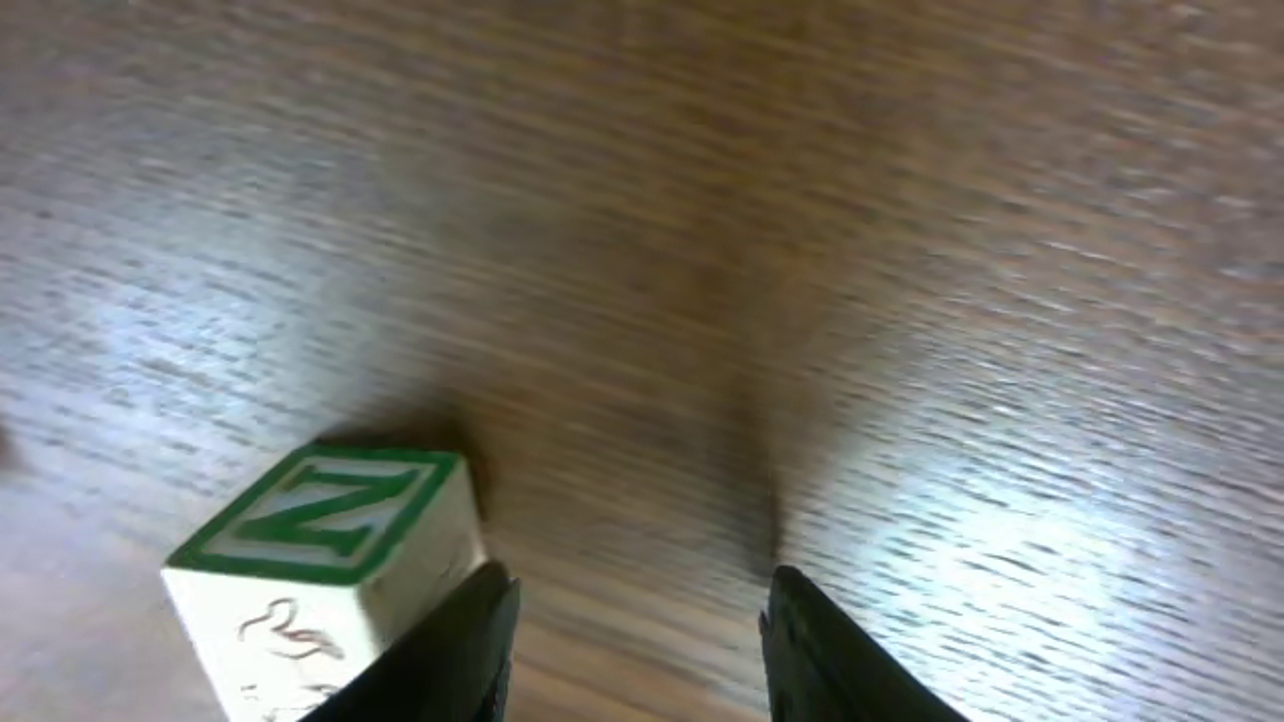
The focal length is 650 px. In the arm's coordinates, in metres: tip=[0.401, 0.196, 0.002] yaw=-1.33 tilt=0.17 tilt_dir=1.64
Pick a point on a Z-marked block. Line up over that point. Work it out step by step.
Z-marked block: at (342, 548)
Spot straight below the gripper: (645, 557)
Gap right in the picture ≈ -0.037 m
Gap up in the picture ≈ 0.013 m
Picture right, in the arm's axes = (cos(yaw), sin(yaw)) = (cos(-1.33), sin(-1.33)) = (0.238, -0.971)
Picture up, in the arm's axes = (-sin(yaw), cos(yaw)) = (0.971, 0.238)
Move = gap right * picture right + gap up * picture up = -0.037 * (0.238, -0.971) + 0.013 * (0.971, 0.238) = (0.004, 0.039) m
New position = tip + move = (0.401, 0.196) + (0.004, 0.039) = (0.405, 0.235) m
Distance to move = sqrt(0.004^2 + 0.039^2) = 0.039 m
Lined up already (within 0.02 m)? 0.039 >= 0.02, so no
